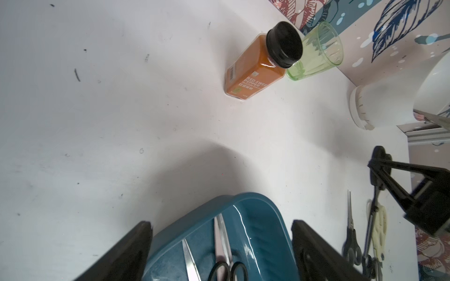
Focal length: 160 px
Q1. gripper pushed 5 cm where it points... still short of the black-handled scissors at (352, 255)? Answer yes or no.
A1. Yes

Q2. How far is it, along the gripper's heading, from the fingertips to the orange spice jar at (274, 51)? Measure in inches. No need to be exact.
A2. Around 5 in

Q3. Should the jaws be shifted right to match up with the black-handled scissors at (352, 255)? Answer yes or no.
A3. Yes

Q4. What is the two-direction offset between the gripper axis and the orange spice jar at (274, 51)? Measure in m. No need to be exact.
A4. 0.05 m to the right, then 0.09 m up

